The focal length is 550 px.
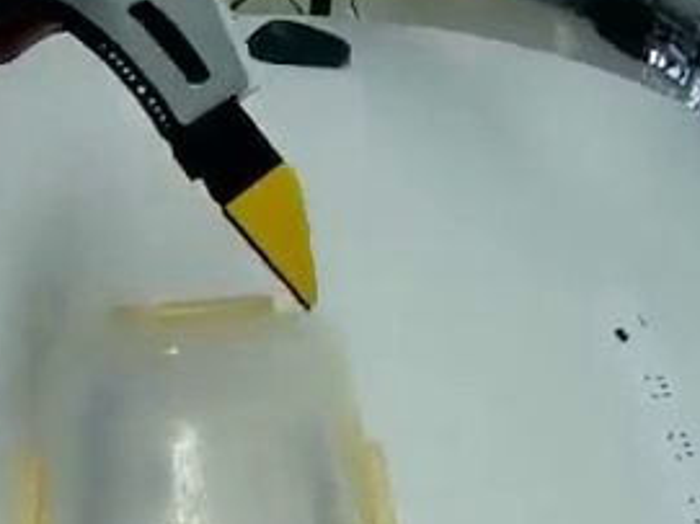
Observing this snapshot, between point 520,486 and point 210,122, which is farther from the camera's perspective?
point 520,486

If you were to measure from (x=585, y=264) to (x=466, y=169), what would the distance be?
0.120 meters

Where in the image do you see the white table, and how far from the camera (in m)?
[574,269], 0.384 m

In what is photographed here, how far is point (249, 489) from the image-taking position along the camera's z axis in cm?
22.3

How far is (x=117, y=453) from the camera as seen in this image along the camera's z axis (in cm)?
22.0

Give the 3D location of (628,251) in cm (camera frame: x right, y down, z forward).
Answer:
(23.9, -2.5, 42.4)

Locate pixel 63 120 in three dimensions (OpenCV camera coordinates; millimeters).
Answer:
(-231, -136, 414)

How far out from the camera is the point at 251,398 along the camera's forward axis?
25.5 centimetres

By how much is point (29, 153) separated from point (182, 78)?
32.6 cm

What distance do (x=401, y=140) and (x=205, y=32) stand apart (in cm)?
34.2

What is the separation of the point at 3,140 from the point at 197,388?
0.303 metres

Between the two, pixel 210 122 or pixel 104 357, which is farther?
pixel 104 357

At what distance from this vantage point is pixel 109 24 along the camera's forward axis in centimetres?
11.2

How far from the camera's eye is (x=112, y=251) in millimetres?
308

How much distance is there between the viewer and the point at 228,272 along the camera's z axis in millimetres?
310

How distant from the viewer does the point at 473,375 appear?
0.294m

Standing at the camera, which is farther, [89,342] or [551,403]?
[551,403]

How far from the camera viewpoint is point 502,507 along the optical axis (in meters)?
0.243
